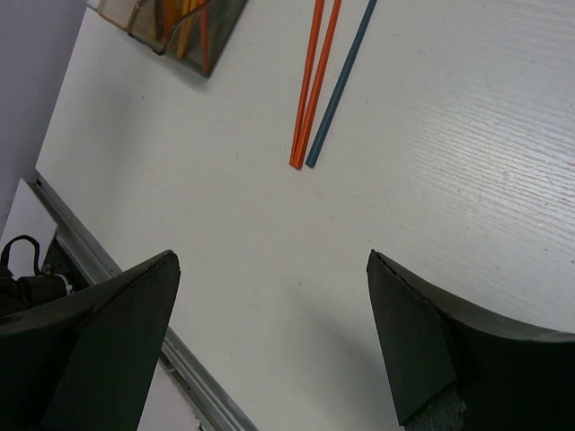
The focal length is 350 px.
Comparing how far the spot at pixel (337, 100) and the metal rail at (193, 382) are from the camera, the nearer is the spot at pixel (337, 100).
The z-distance from the camera to the spot at pixel (151, 176) is 0.43 m.
The camera is separated from the spot at pixel (26, 320) by 0.07 m.
Weighing the spot at pixel (116, 261) against the spot at pixel (261, 286) for camera distance, the nearer is the spot at pixel (261, 286).
From the lens, the spot at pixel (320, 211) is about 0.30 m away.
